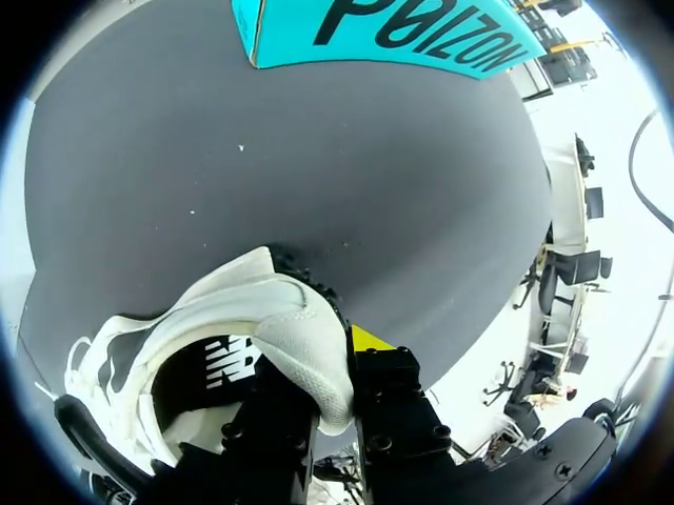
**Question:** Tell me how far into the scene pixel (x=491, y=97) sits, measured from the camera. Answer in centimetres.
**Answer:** 26.8cm.

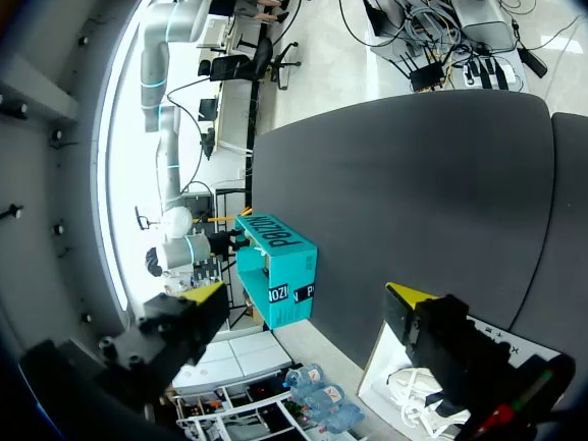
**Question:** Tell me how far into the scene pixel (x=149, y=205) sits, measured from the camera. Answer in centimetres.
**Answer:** 275.3cm.

